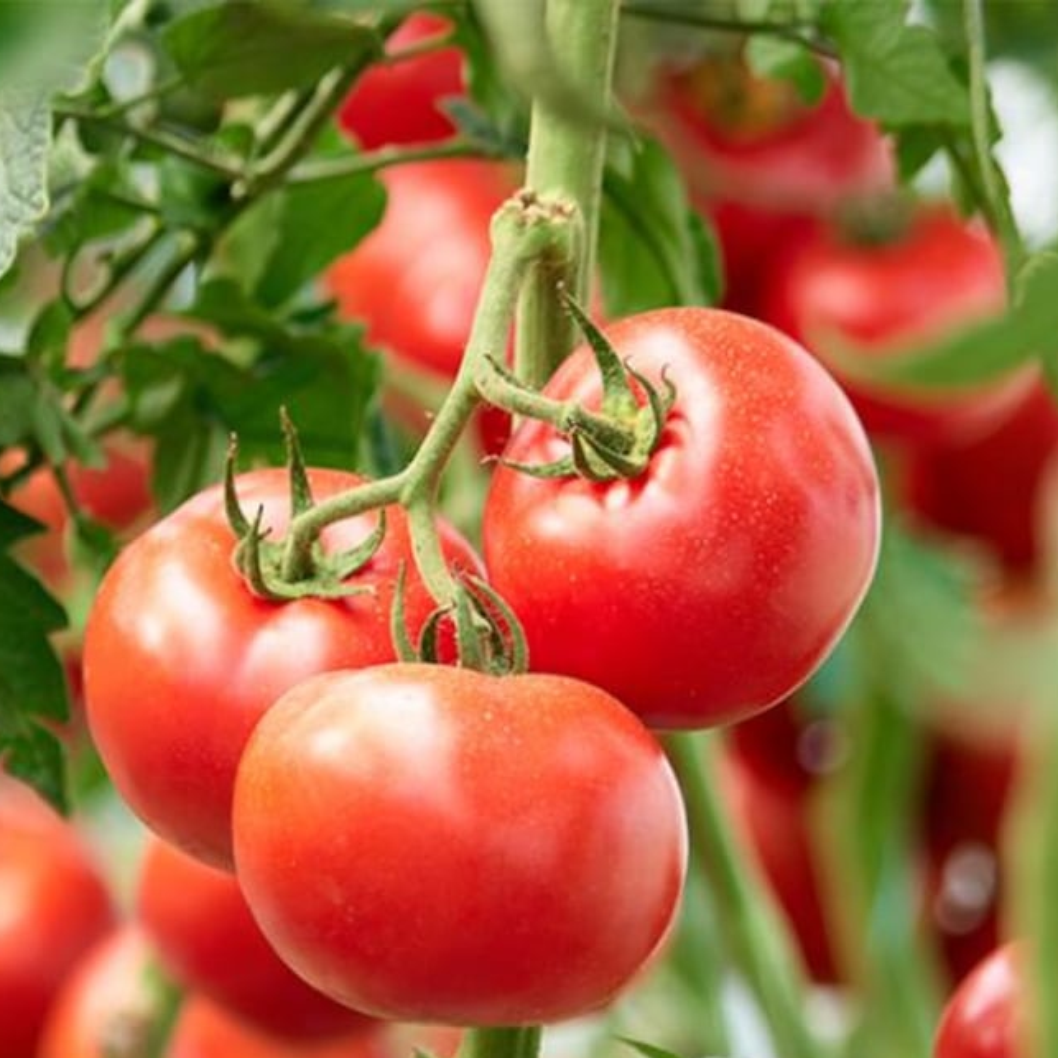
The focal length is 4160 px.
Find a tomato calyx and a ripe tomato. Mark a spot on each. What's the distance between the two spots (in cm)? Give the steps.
Tomato calyx: at (589, 430), depth ≈ 67.1 cm
Ripe tomato: at (459, 841), depth ≈ 65.7 cm
Difference in the image plane ≈ 6.9 cm
Depth difference = 67.1 - 65.7 = 1.4 cm
Distance = √(difference in the image plane² + depth difference²) = √(6.9² + 1.4²) = 7.0 cm
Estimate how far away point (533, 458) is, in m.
0.688
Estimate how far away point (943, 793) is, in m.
1.162
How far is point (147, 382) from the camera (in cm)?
83.0
